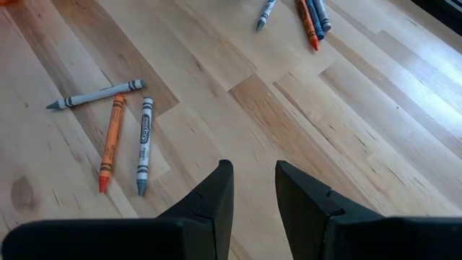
Operator: Which way, and how far, should the hand shift sideways to be centered on the grey-white crayon at (x=69, y=102), in meters? Round it. Use a full sentence.
Robot: For the fingers to line up with the grey-white crayon at (x=69, y=102), the hand should shift 0.17 meters left.
Operator: Give the along-axis distance from the fingertip plane to the grey-white crayon at (x=69, y=102). Give it in meters. Round it. Use a full sentence.
Robot: Projected onto the approach axis, the distance from the fingertips to the grey-white crayon at (x=69, y=102) comes to 0.12 meters.
